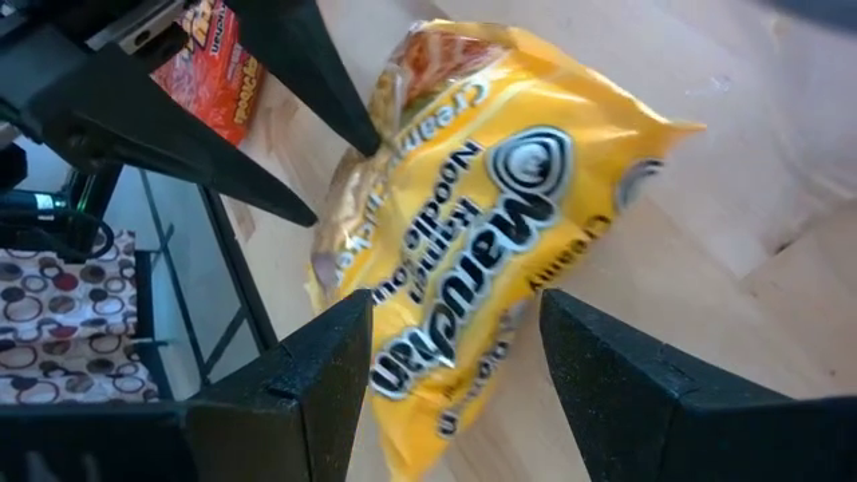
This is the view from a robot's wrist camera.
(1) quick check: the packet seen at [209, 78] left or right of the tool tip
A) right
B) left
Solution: B
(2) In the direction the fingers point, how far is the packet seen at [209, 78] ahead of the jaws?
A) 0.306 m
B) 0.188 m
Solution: B
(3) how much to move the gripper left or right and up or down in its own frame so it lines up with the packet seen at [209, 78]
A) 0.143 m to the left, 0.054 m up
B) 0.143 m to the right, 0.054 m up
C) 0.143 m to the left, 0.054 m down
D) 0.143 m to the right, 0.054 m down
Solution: A
